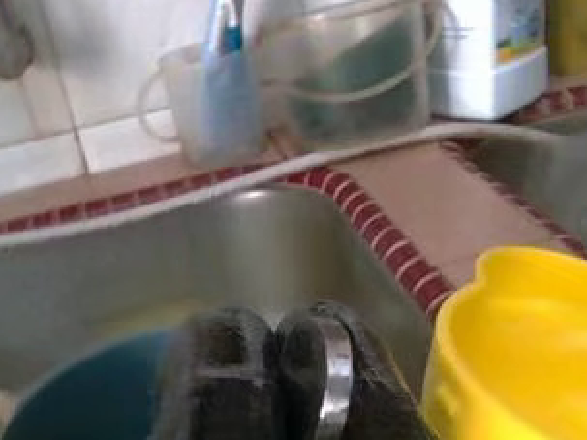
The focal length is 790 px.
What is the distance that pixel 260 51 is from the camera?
53.5 cm

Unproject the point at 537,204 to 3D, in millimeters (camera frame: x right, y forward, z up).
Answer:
(162, 546, 10)

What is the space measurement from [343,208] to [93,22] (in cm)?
24.0

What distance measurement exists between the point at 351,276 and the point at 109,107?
24.5 centimetres

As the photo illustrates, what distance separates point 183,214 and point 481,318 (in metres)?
0.34

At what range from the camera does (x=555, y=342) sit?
0.773 ft

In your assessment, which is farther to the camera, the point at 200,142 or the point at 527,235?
the point at 200,142

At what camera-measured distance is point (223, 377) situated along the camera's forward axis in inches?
3.00

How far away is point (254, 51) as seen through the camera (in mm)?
540

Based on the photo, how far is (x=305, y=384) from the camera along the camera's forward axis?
0.08 meters

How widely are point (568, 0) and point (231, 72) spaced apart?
26.5 centimetres

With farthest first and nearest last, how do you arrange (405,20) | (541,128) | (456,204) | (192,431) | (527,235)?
(541,128)
(405,20)
(456,204)
(527,235)
(192,431)

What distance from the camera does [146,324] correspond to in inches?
22.53

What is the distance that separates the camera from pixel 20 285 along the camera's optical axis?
53.8 centimetres

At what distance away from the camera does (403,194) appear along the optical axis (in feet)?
1.58

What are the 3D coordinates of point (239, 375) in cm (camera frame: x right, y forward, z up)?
(-0.6, 7.7, -1.6)

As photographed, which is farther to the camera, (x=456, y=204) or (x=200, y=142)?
(x=200, y=142)

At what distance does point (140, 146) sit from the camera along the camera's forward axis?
0.61 metres

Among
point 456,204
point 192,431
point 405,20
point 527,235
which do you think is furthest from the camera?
point 405,20

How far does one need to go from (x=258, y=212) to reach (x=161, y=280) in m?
0.09

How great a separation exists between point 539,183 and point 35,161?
37.1 centimetres

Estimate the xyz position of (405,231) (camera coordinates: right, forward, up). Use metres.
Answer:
(0.060, 0.435, -0.007)

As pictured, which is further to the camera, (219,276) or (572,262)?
(219,276)
